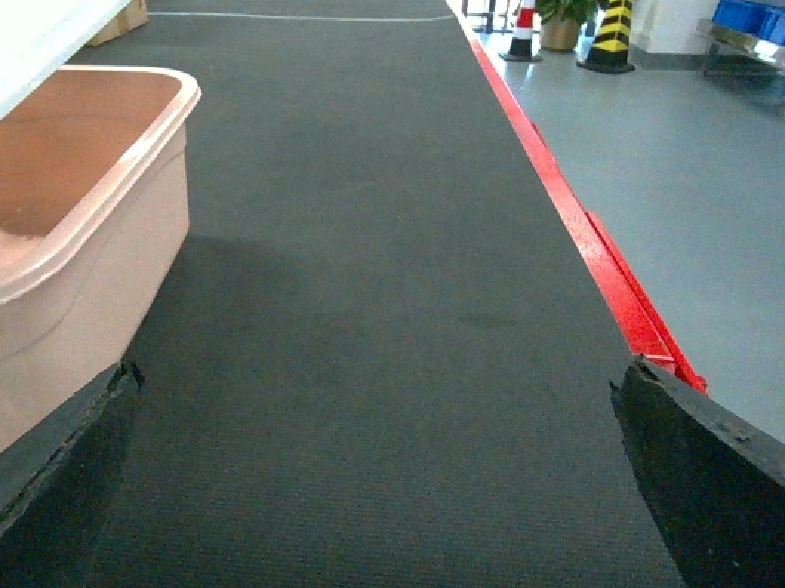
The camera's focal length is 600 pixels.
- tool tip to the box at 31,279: 20.0 cm
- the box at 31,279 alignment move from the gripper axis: 13.4 cm to the left, then 6.8 cm down
